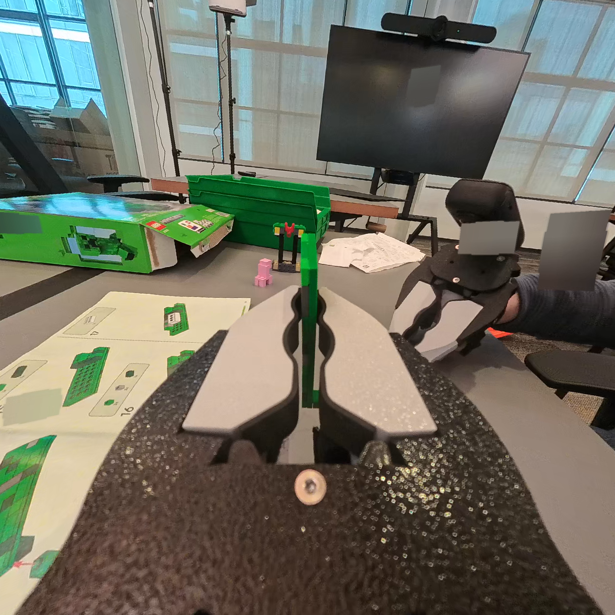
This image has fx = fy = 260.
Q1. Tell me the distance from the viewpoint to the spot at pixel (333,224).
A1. 355.3 cm

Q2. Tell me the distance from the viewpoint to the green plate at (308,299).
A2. 10.5 cm

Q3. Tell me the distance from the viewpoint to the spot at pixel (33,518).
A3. 12.0 cm

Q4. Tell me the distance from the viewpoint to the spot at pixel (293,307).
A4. 11.0 cm

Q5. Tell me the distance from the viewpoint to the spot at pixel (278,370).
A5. 8.0 cm

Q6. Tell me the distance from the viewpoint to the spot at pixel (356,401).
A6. 7.1 cm

